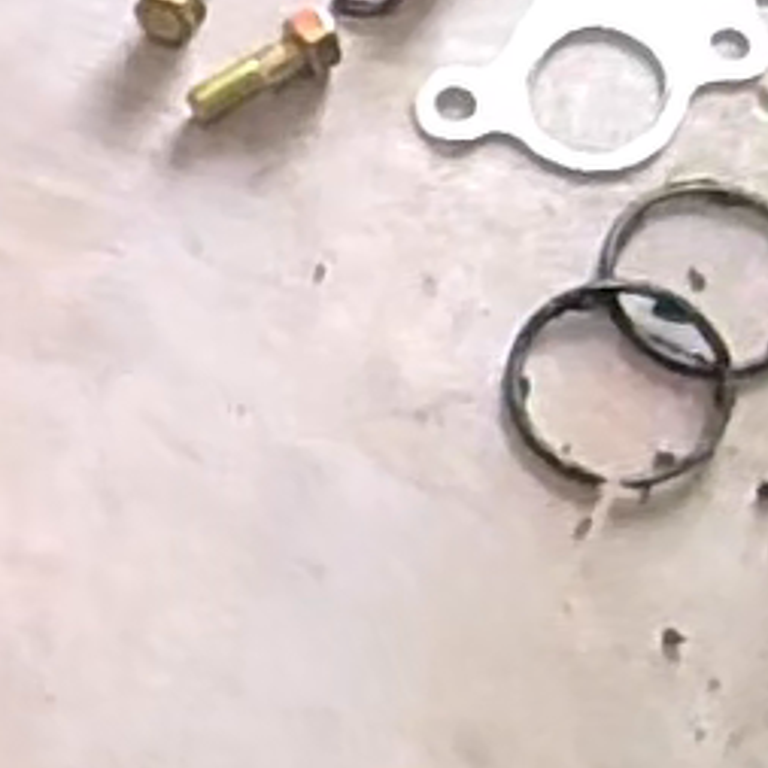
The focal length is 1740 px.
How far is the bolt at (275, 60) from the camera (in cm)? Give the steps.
Opposite edges: (194, 122), (335, 21)
True size ≈ 5.1 cm
Size in pixels = √((335 - 194)² + (122 - 21)²) = 173 px
Depth = focal length · true size / size in pixels = 1740 · 5.1 / 173 = 51.3 cm
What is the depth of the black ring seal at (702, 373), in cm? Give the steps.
Opposite edges: (499, 387), (740, 389)
True size ≈ 6.6 cm
Size in pixels = √((740 - 499)² + (389 - 387)²) = 241 px
Depth = focal length · true size / size in pixels = 1740 · 6.6 / 241 = 47.7 cm
